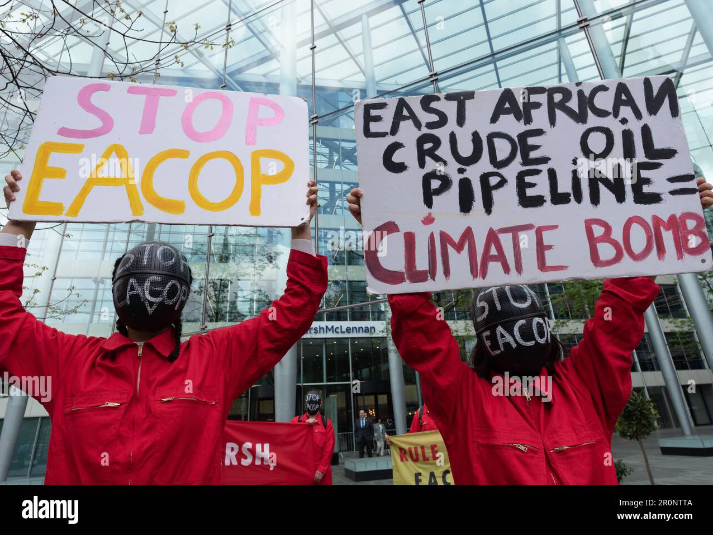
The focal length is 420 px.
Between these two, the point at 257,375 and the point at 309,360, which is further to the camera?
the point at 309,360

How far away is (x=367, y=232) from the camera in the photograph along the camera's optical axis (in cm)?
196

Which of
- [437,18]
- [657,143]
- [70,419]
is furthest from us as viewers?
[437,18]

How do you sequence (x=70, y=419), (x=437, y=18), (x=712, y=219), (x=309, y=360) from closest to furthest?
1. (x=70, y=419)
2. (x=712, y=219)
3. (x=437, y=18)
4. (x=309, y=360)

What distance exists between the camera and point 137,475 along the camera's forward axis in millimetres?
1611

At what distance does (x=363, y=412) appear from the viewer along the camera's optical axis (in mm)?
11015

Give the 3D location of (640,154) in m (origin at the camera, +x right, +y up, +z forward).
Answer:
(1.35, 0.54, 2.01)

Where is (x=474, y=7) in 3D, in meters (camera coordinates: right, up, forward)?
(2.47, 5.43, 8.79)

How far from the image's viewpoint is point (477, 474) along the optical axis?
1694 mm

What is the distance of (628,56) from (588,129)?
8351 mm

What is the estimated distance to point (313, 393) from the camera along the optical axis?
6485mm

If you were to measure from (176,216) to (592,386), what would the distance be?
6.89 ft

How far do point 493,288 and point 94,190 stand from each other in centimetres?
203

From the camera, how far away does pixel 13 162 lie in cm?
1310

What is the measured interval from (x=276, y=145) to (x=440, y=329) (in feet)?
4.26

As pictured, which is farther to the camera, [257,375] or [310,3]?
[310,3]

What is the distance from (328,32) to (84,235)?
990cm

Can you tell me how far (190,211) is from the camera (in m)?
2.06

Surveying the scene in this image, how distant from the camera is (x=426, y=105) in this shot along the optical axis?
84.4 inches

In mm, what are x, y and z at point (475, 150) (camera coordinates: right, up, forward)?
(588, 578, 2071)

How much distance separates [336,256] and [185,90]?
8066 mm

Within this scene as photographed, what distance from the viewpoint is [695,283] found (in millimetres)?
9176
